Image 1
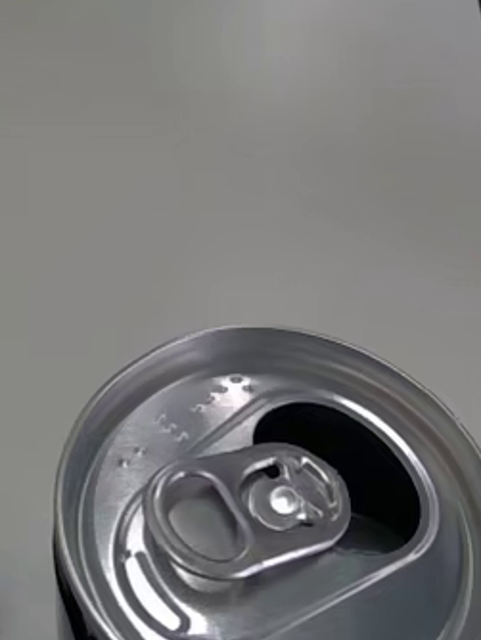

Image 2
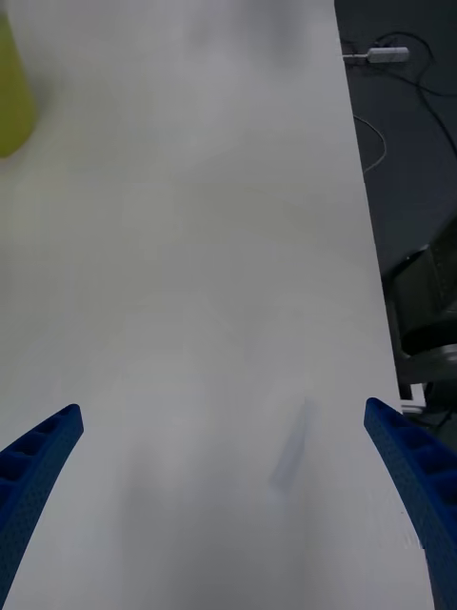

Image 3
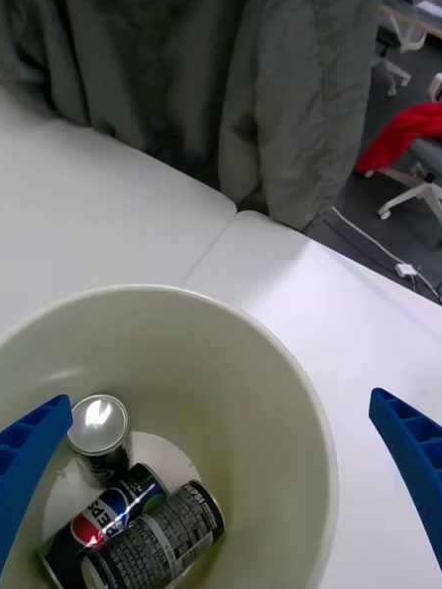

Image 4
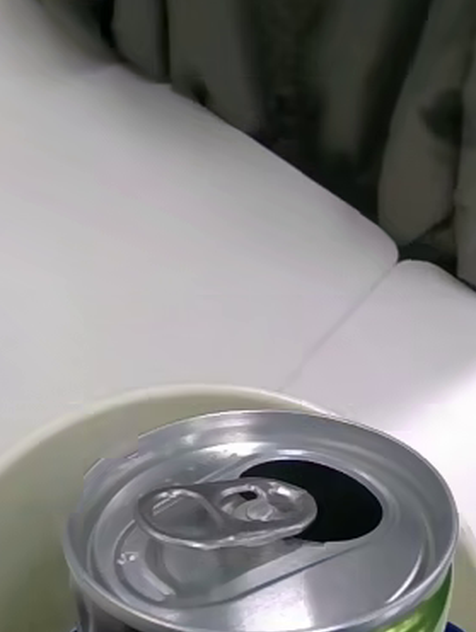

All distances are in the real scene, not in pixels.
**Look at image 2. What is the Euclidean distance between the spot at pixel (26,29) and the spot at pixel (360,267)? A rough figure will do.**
approx 590 mm

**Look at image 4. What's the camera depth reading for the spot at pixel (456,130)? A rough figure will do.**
Looks like 572 mm.

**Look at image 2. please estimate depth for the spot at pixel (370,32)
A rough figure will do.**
Depth: 2034 mm.

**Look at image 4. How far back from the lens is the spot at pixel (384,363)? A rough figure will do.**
Approximately 595 mm.

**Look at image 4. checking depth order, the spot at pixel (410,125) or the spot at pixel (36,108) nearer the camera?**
Going with the spot at pixel (410,125).

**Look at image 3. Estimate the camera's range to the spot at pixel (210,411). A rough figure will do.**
That's 336 mm.

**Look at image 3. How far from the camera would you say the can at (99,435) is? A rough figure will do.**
About 306 mm.

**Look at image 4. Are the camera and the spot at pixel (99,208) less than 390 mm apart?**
No

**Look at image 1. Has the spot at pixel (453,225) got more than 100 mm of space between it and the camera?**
Yes

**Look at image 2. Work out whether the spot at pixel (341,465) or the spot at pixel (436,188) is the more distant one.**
I'd go with the spot at pixel (436,188).

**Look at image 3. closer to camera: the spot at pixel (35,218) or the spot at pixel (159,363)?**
The spot at pixel (159,363) is closest.

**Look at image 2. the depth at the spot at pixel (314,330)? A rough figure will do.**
The spot at pixel (314,330) sits about 387 mm away.

